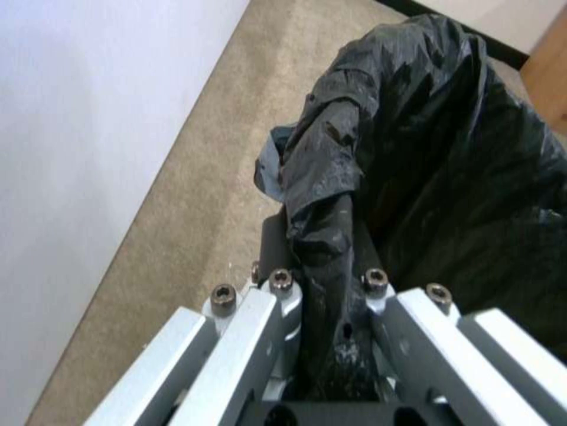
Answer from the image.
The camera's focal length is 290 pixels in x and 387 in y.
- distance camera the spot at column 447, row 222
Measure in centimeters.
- About 19.4 cm
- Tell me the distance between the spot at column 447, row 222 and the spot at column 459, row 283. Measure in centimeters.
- About 3.1 cm
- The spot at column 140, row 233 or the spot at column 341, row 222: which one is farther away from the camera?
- The spot at column 140, row 233
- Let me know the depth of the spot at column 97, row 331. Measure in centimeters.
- About 42.1 cm
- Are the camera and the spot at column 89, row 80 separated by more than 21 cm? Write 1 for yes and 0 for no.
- 1
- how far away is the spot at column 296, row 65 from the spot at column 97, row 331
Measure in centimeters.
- About 70.3 cm
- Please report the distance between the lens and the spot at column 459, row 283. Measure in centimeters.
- About 19.1 cm
